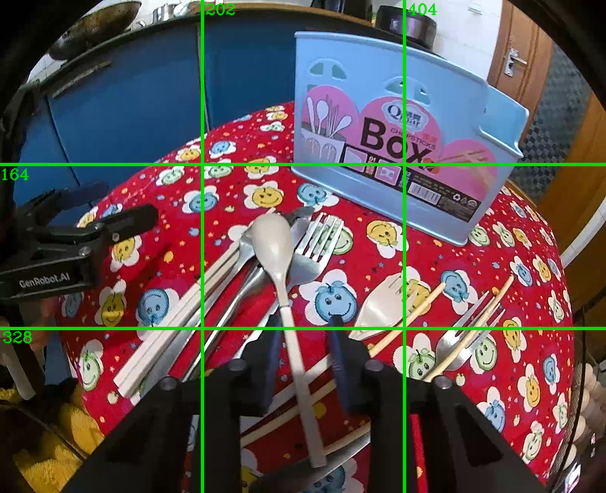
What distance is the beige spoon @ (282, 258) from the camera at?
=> 148 millimetres
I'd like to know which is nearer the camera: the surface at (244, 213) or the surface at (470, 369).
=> the surface at (470, 369)
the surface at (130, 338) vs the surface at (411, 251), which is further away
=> the surface at (411, 251)
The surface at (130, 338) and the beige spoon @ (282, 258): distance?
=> 118 millimetres
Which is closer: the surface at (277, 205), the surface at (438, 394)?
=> the surface at (438, 394)
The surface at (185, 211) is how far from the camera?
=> 186 millimetres
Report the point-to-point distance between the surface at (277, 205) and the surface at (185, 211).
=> 85 millimetres
